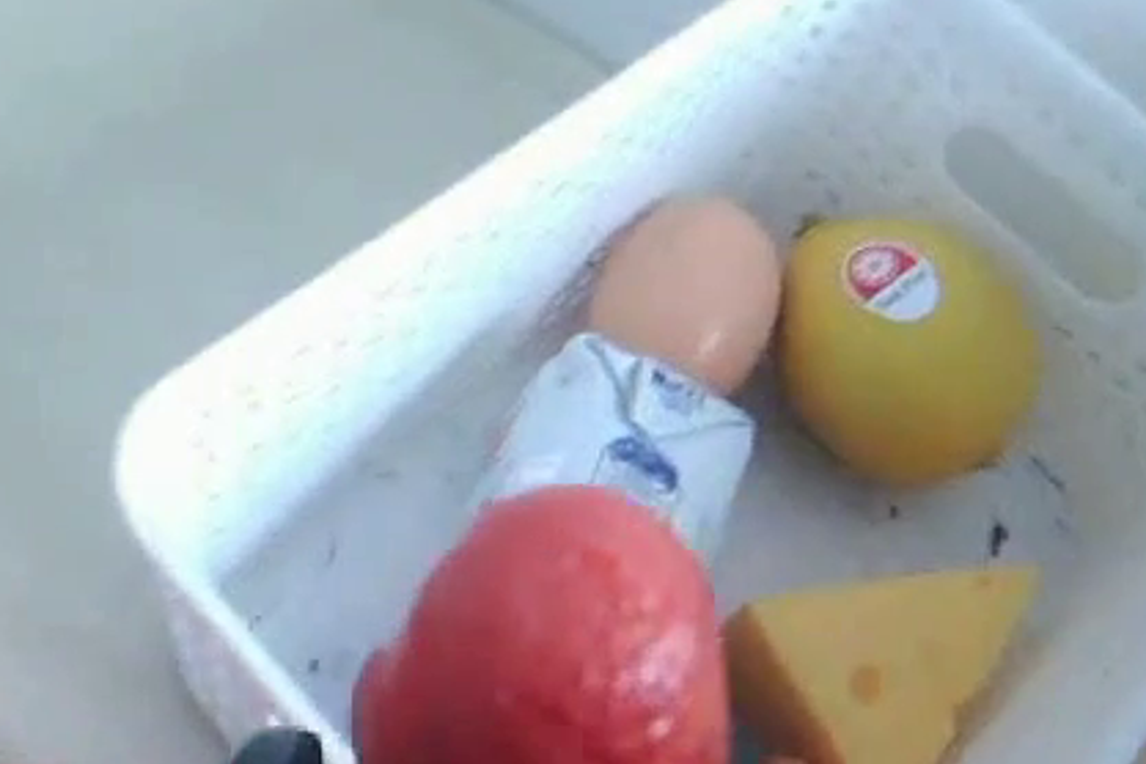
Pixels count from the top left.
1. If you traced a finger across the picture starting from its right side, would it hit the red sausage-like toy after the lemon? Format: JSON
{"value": "yes"}
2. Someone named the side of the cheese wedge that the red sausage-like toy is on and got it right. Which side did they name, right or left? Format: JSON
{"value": "left"}
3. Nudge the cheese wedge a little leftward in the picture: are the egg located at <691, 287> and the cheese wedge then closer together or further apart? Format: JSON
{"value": "closer together"}
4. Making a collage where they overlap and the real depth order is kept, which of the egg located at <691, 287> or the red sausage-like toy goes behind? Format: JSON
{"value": "the egg"}
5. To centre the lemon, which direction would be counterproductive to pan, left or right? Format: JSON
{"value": "left"}
